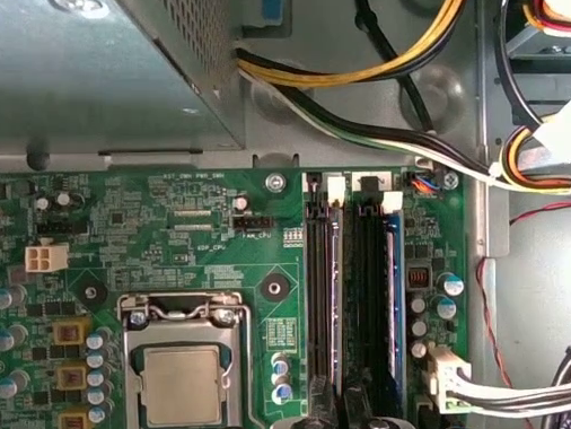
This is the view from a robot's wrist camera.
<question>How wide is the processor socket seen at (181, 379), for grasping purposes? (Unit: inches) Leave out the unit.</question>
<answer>1.3</answer>
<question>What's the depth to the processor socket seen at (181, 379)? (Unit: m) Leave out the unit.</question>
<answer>0.179</answer>
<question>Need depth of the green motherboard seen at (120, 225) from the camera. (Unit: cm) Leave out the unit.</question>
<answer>18.2</answer>
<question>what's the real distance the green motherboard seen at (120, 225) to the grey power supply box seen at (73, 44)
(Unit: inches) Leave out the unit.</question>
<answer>4.9</answer>
